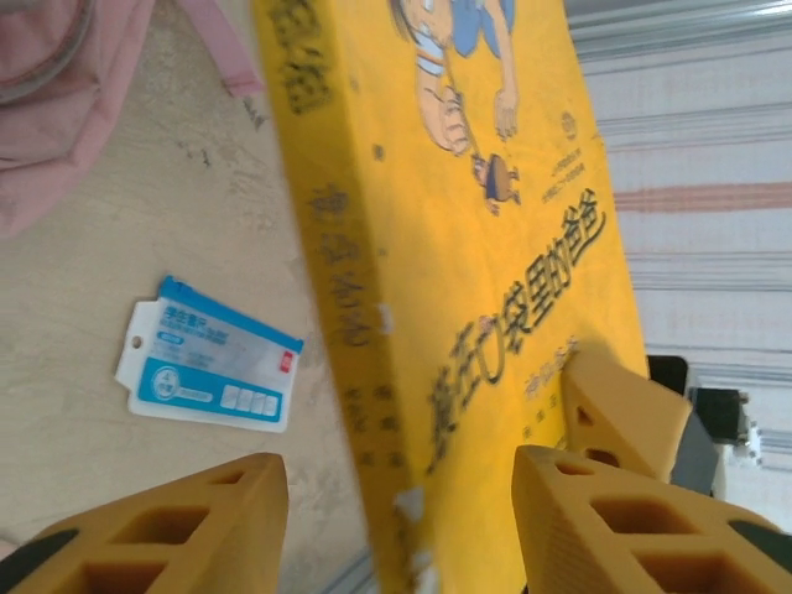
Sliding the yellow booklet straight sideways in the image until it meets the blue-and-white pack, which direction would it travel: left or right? left
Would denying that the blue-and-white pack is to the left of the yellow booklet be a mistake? yes
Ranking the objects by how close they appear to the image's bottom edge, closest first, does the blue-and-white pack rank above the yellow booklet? yes
